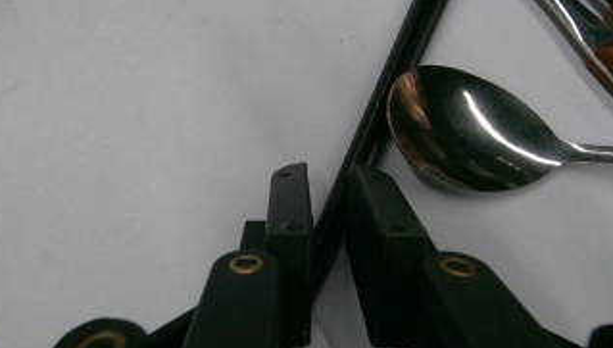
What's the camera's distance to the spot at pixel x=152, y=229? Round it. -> 4 in
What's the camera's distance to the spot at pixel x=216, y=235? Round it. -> 4 in
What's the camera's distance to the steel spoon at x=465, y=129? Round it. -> 4 in
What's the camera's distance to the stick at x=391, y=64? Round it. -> 5 in
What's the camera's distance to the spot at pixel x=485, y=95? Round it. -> 5 in
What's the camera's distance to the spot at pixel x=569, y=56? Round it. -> 5 in
